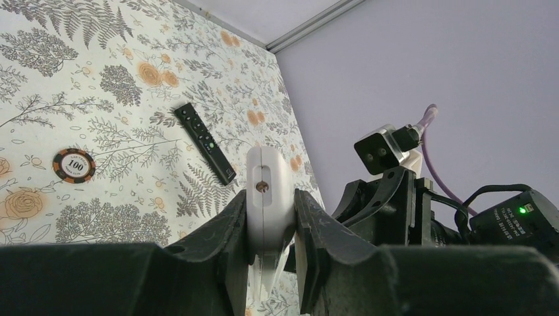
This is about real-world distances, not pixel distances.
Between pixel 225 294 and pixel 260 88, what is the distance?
0.712m

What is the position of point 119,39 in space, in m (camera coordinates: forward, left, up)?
(0.411, 0.236, 0.178)

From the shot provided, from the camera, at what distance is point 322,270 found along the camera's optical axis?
0.216 feet

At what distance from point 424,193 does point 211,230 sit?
19.8 cm

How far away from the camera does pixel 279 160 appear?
120 mm

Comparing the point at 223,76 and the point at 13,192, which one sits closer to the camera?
the point at 13,192

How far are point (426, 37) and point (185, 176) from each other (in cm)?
68.4

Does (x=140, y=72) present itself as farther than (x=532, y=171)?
No

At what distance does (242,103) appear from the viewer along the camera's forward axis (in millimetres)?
639

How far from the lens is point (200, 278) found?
0.159ft

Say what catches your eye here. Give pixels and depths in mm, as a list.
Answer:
- black remote (204, 143): 475 mm
- poker chip (74, 165): 304 mm

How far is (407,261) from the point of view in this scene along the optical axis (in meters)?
0.033

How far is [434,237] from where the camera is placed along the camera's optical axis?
0.763 feet

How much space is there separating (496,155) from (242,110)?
1.984 feet

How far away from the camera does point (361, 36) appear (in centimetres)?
79.5

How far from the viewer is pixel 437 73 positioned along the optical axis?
2.340ft

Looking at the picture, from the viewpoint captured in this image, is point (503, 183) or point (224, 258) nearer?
point (224, 258)

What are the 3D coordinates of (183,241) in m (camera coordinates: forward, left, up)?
(0.081, 0.028, -0.023)
